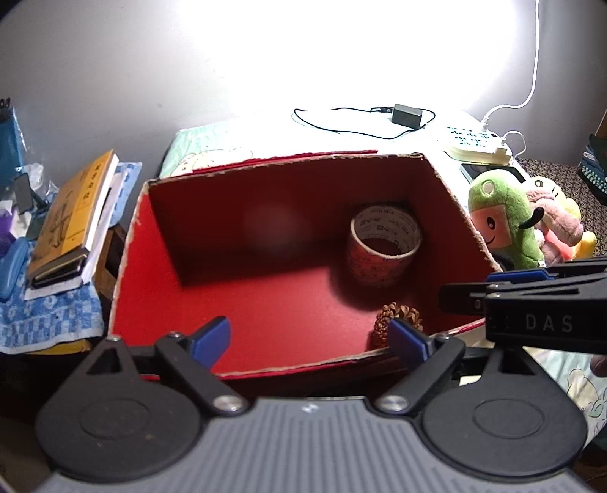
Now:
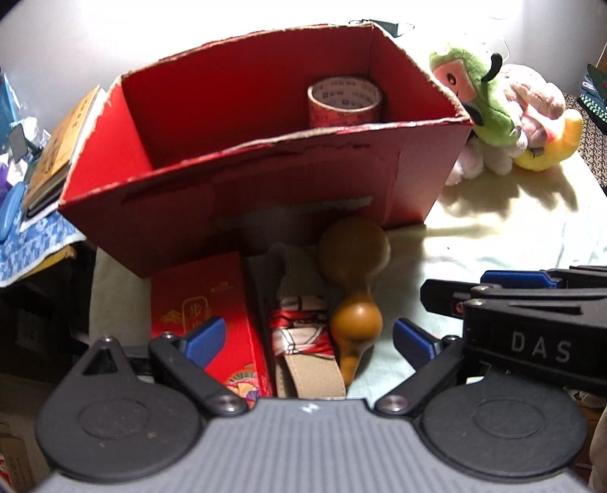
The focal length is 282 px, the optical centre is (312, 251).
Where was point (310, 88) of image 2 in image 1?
[352, 221]
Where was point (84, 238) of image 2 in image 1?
[100, 335]
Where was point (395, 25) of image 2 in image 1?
[419, 117]
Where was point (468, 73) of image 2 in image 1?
[508, 220]
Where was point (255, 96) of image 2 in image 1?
[293, 220]
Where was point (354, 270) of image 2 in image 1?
hidden
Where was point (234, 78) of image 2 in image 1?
[274, 202]
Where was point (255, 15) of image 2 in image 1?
[279, 93]
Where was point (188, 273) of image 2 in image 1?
hidden
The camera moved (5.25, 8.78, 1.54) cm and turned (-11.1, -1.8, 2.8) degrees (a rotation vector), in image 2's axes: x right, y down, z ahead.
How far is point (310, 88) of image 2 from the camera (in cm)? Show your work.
In image 1: (352, 221)
Lens distortion: too large to triangulate
Depth by eye ≈ 27.3 cm
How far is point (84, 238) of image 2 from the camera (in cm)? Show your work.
In image 1: (100, 335)
Lens distortion: too large to triangulate
Depth by eye ≈ 30.8 cm
